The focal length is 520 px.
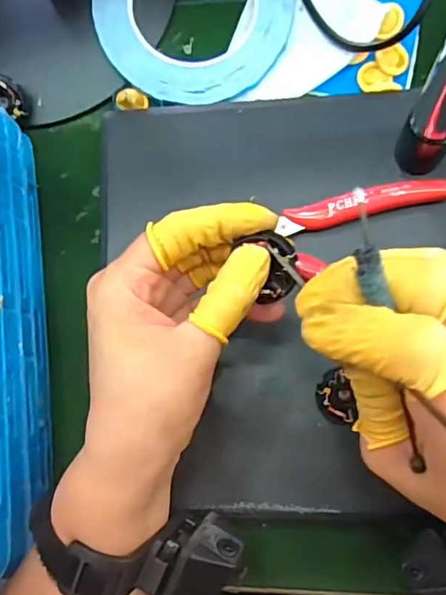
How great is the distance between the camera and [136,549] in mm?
243

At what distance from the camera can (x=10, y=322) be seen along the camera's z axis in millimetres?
292

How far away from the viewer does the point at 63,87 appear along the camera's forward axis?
1.208 feet

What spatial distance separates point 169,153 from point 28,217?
9.6 centimetres

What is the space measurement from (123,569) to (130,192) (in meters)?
0.219

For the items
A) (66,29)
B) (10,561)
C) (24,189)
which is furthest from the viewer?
(66,29)

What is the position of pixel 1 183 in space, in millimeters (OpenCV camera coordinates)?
(-125, -62, 310)

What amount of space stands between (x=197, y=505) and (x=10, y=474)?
0.345ft

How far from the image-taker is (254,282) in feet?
0.725

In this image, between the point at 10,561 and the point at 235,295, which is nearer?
the point at 235,295

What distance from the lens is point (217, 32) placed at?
14.46 inches

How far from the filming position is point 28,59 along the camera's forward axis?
0.372 metres

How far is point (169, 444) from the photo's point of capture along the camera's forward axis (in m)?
0.222

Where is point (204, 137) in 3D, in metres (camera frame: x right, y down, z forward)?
(-0.011, -0.096, 0.340)

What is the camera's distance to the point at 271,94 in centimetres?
34.9

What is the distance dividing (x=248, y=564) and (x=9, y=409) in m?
0.168

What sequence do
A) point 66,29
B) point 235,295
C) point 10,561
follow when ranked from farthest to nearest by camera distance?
1. point 66,29
2. point 10,561
3. point 235,295

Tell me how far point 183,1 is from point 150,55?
0.147ft

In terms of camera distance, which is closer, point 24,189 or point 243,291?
point 243,291

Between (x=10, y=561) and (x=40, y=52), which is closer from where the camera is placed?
(x=10, y=561)

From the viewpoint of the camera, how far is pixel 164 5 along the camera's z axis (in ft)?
1.212

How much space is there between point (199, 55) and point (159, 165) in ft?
0.264

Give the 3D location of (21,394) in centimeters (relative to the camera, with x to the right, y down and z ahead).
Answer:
(-11.5, 5.7, 29.4)
